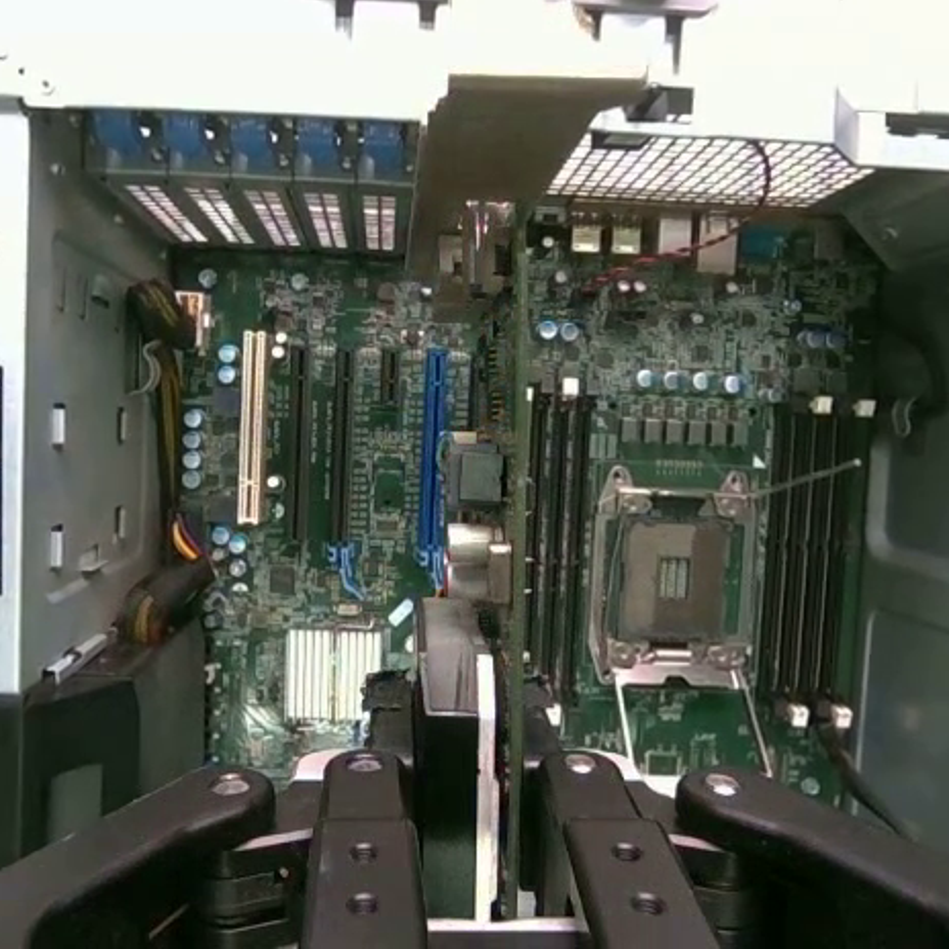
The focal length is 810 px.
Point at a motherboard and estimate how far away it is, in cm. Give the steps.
Location: (354, 408)
Endpoints: (182, 494), (859, 514)
Size in the image = √((859 − 182)² + (514 − 494)²) = 677 px
Physical size ≈ 31.7 cm
Depth = focal length × physical size ÷ size in the image = 810 × 31.7 ÷ 677 = 37.9 cm
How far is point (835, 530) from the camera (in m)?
0.38
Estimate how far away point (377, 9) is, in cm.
38.2
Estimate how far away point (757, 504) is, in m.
0.38
